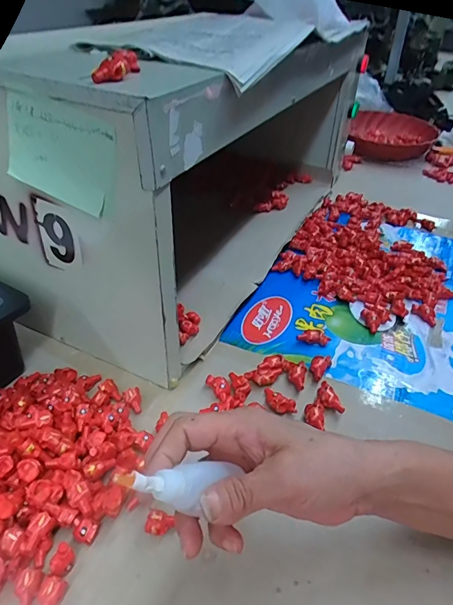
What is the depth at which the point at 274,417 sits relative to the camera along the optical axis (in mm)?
254

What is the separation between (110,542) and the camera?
30.7cm

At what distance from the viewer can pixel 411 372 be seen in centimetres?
45.2

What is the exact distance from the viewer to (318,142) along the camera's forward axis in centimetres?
76.4

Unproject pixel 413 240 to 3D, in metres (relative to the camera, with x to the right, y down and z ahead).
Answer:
(0.300, -0.099, 0.669)

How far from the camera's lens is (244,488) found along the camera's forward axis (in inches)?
9.08

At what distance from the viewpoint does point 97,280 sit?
386 mm

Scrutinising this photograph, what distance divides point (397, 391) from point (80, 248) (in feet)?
1.124

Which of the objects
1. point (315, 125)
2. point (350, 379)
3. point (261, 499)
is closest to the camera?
point (261, 499)

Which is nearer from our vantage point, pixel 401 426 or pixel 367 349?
pixel 401 426

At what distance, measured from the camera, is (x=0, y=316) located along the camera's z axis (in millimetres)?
396

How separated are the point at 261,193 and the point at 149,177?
446 millimetres

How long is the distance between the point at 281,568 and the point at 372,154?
37.87 inches

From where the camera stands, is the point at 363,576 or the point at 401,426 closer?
the point at 363,576

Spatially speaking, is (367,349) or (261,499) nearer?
(261,499)

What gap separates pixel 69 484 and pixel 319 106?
0.660 metres

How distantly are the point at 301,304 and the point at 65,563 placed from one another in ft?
1.216

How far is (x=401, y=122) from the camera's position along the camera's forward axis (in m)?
1.136

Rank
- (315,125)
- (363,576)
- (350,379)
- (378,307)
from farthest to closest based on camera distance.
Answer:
(315,125) → (378,307) → (350,379) → (363,576)

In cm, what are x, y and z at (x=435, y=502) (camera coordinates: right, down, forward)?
(13.6, 13.0, 27.0)

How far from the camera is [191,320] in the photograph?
0.467 m

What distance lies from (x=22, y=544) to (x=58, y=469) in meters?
0.053

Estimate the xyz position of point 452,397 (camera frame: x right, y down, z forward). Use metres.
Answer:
(0.231, 0.097, 0.425)
